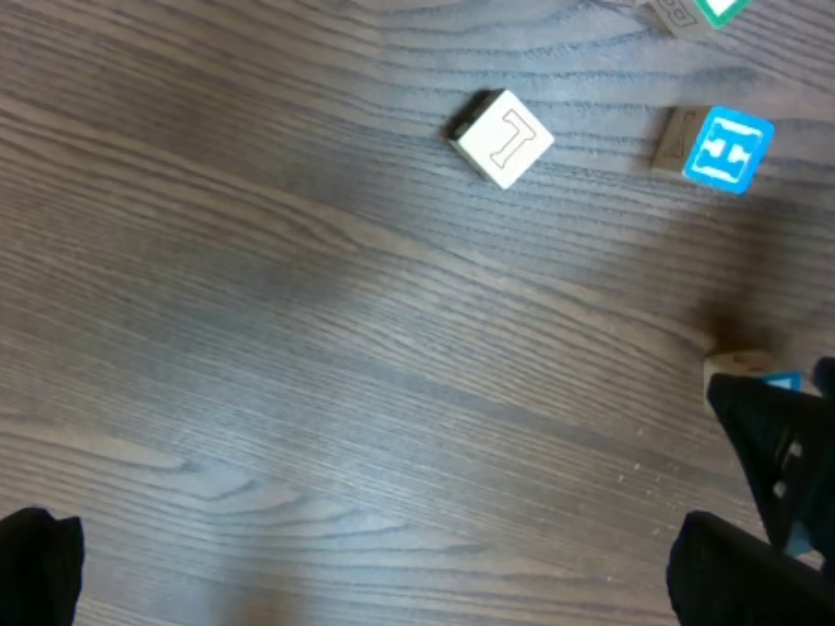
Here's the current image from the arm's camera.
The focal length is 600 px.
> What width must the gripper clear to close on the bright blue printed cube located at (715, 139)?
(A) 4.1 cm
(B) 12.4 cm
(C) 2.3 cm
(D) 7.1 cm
A
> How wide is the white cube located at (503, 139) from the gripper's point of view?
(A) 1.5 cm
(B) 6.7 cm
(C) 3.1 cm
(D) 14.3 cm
C
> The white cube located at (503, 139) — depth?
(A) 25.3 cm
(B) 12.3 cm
A
